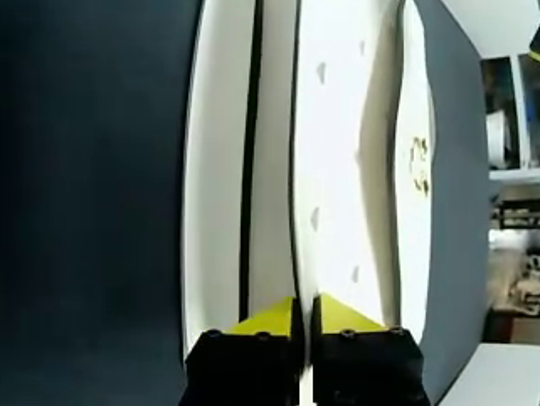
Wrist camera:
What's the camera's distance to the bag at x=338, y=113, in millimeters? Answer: 119 millimeters
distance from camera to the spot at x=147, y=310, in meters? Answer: 0.125 meters
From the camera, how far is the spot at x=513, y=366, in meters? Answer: 0.460 meters
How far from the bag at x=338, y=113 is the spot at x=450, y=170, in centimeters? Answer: 32.9 centimeters
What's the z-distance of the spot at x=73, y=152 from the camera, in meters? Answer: 0.104 meters
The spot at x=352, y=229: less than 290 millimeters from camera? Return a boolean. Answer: true
